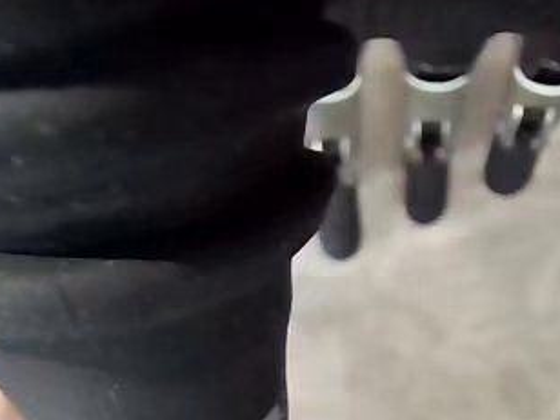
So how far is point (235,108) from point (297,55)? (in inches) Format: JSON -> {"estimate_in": 0.4}
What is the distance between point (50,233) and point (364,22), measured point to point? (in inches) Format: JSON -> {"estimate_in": 1.8}
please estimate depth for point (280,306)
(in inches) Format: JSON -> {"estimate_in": 3.1}
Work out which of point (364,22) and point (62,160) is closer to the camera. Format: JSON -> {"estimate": "point (62,160)"}
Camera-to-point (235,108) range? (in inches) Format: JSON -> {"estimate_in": 2.3}
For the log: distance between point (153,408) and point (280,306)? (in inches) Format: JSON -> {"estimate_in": 0.8}
